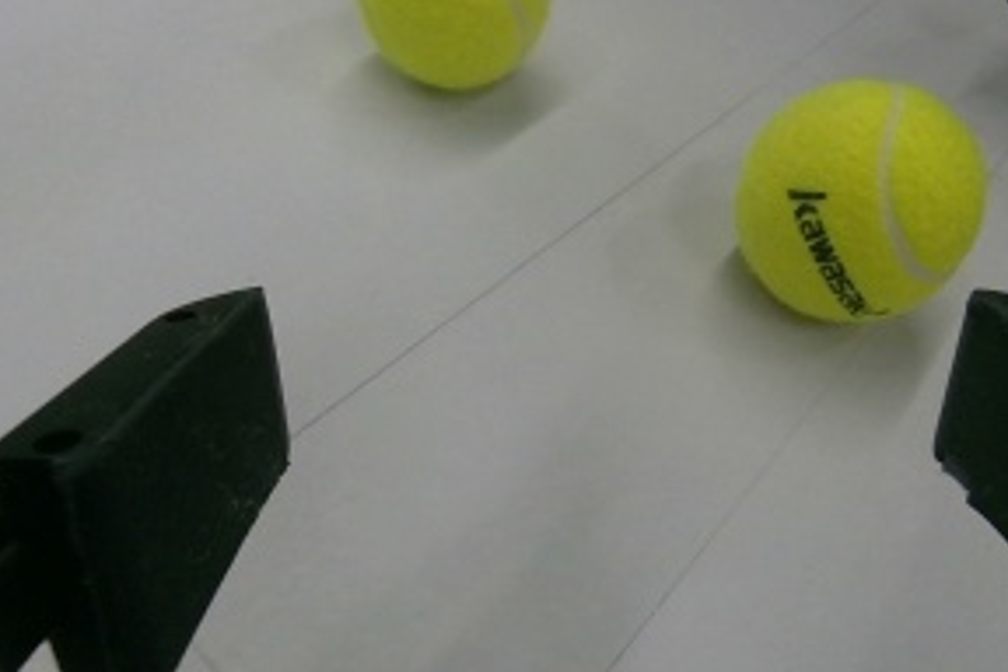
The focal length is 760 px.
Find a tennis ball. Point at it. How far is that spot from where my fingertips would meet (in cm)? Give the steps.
Where the fingertips would meet: pixel (596, 359), depth: about 10.8 cm
Tennis ball: pixel (859, 204), depth: about 18.7 cm
Forward = object depth - fingertip depth = 18.7 - 10.8 = 7.9 cm
Right of the fingertips: about 6.8 cm
Down from the fingertips: about -4.2 cm
Straight-line distance = sqrt(forward^2 + right^2 + down^2) = sqrt(7.9^2 + 6.8^2 + (-4.2)^2) = 11.2 cm
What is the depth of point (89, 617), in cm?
6.6
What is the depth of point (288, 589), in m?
0.162
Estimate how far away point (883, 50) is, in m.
0.342
